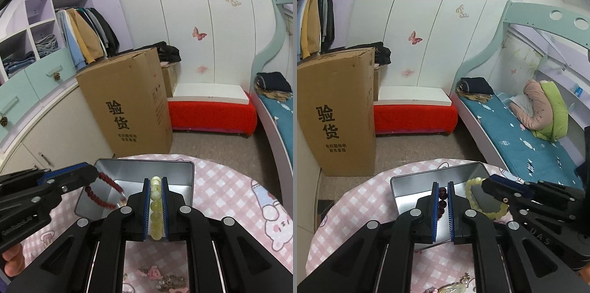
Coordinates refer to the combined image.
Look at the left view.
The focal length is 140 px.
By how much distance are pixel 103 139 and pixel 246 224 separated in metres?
1.092

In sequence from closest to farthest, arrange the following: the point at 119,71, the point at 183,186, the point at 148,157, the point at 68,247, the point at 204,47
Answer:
the point at 68,247, the point at 183,186, the point at 148,157, the point at 119,71, the point at 204,47

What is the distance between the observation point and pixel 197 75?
1.161m

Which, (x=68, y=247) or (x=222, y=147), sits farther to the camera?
(x=222, y=147)

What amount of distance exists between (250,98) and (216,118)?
0.457 meters

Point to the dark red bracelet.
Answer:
[103,196]

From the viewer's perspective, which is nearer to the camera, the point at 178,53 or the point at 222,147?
the point at 178,53

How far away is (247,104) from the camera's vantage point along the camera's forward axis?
0.871 m

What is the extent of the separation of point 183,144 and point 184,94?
17.72 inches

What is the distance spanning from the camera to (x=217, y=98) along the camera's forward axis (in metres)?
0.963

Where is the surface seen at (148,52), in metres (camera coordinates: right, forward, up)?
(0.006, 0.665, 0.533)

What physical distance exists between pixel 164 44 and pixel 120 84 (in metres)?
0.537

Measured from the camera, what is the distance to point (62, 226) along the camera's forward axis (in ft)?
0.677

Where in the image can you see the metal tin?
[189, 178]

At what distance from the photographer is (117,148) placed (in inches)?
45.16

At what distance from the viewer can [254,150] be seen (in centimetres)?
96.7

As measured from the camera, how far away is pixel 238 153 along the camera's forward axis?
1001 mm

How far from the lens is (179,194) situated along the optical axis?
0.096 meters

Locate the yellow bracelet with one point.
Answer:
(156,205)

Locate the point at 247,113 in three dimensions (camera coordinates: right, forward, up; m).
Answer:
(0.813, 0.884, 0.281)
